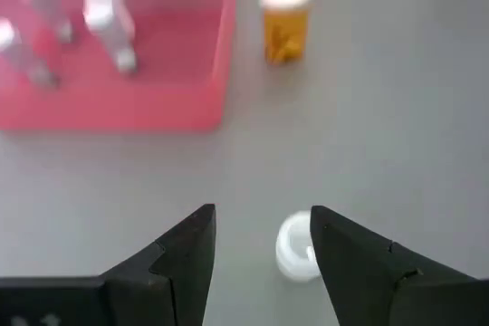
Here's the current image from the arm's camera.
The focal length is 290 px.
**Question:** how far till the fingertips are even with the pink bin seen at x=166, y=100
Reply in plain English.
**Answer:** The along-axis distance from the fingertips to the pink bin works out to 12.2 cm.

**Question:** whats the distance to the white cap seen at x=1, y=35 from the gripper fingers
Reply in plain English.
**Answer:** Measured from the fingertips, the white cap seen at x=1, y=35 is 28.4 cm away.

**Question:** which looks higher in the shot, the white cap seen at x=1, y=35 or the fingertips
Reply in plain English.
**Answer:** The white cap seen at x=1, y=35 is higher in the shot.

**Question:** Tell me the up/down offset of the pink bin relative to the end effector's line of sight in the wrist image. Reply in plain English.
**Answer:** In the gripper's frame, the pink bin sits relative to its pointing line, up or down, at 2.7 cm up.

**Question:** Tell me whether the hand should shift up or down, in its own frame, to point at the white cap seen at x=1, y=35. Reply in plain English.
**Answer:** To aim directly at the white cap seen at x=1, y=35, the end effector must shift, in its own frame, up.

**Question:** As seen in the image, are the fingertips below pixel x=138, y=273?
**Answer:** No.

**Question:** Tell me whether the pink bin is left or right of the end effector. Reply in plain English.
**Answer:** The side of the gripper that the pink bin is on is the left.

